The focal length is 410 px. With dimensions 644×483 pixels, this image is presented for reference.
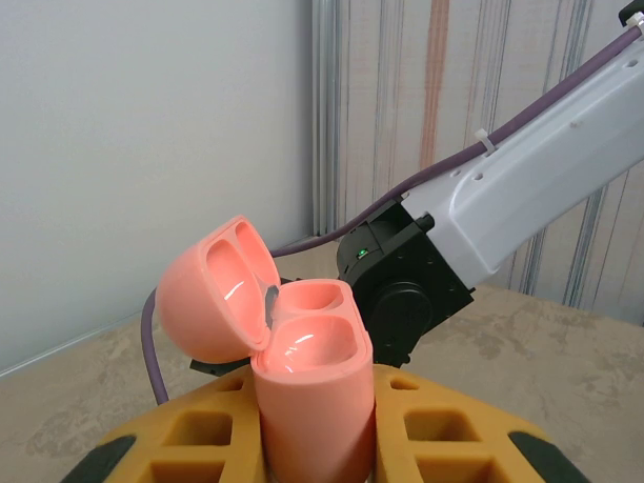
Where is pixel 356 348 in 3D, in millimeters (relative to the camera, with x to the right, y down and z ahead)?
(6, 18, 69)

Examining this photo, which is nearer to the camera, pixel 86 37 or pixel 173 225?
pixel 86 37

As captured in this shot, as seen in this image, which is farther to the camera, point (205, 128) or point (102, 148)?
point (205, 128)

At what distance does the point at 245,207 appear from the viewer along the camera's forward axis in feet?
2.98

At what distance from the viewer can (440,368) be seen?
532 mm

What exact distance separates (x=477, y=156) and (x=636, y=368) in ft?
1.54

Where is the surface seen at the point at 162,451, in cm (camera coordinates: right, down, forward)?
(-2.3, 3.0, 5.9)

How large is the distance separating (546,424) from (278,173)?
2.348ft

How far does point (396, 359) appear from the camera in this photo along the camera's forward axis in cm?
24.1

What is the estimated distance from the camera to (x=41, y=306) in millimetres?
620

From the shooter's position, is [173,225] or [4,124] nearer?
[4,124]

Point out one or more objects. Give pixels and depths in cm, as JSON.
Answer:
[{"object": "charging case", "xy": [314, 407], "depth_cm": 6.3}]

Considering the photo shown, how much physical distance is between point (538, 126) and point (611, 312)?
628 mm

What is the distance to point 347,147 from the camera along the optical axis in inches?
36.81

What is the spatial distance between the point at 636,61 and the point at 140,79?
0.65 meters

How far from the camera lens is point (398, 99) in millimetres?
829

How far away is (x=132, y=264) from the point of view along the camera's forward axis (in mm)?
725

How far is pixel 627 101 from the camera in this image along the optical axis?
0.706 feet
